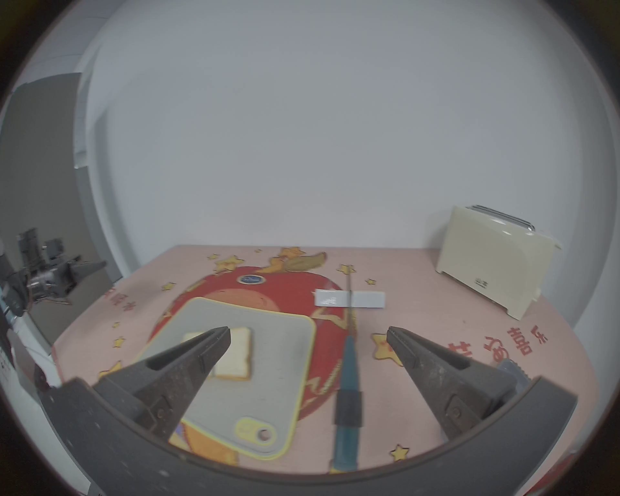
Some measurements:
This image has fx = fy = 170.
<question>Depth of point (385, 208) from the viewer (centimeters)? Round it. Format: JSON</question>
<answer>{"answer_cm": 43}</answer>
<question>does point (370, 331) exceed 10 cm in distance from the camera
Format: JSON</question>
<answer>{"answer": true}</answer>
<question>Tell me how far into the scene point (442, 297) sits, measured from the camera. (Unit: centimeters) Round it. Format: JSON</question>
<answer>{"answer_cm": 27}</answer>
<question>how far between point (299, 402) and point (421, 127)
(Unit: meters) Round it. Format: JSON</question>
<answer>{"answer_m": 0.59}</answer>
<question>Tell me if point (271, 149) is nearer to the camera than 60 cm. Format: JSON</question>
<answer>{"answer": true}</answer>
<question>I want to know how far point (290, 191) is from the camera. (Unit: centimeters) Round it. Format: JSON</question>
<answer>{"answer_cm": 45}</answer>
